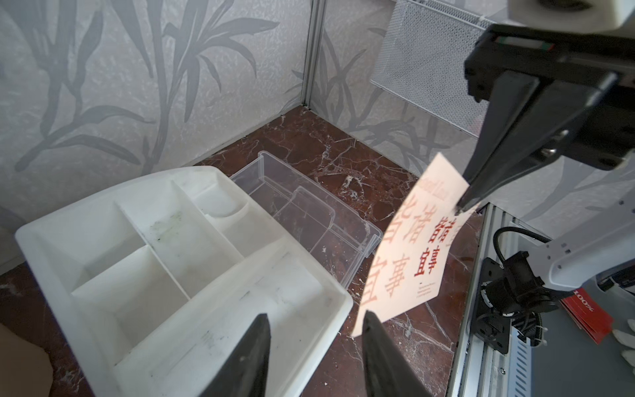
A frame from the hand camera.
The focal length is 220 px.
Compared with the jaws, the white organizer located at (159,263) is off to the left.
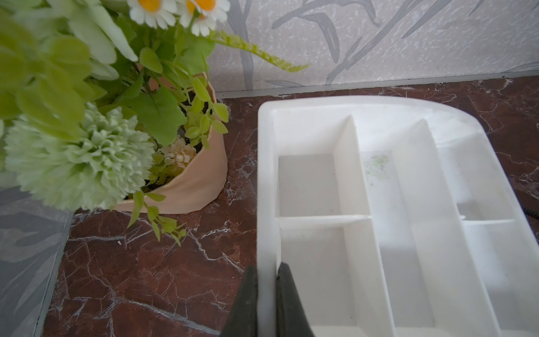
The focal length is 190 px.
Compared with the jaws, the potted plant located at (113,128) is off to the left.
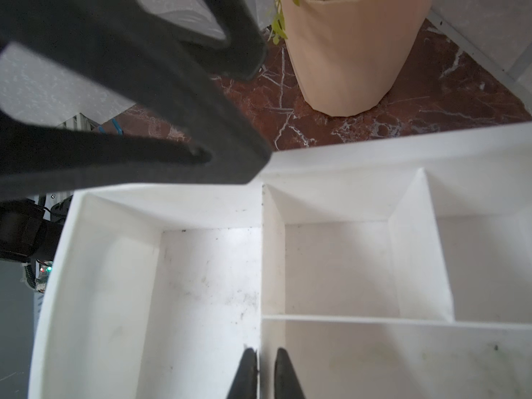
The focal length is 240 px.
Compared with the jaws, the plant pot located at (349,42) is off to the right.
